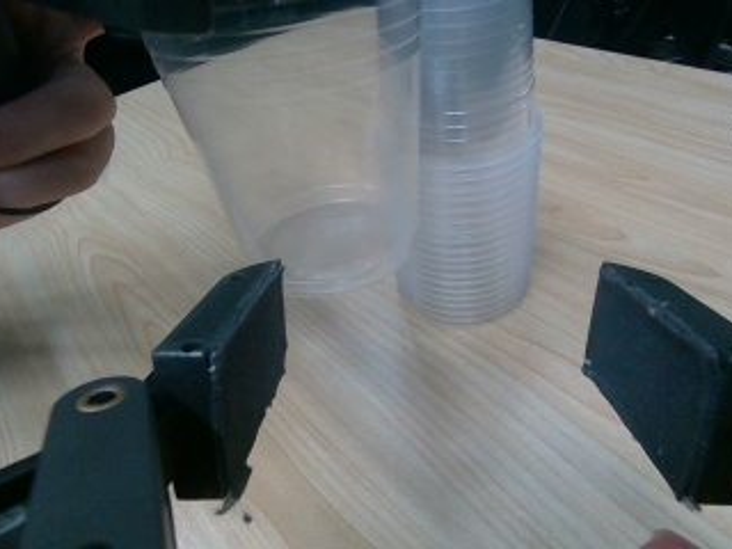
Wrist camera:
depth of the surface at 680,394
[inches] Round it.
3 inches
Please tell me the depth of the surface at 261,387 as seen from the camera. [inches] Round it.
3 inches
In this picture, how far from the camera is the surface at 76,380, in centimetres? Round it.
26 centimetres
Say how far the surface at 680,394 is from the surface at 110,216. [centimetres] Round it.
38 centimetres
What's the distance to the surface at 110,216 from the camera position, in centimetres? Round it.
37 centimetres
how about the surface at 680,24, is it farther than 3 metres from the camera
no
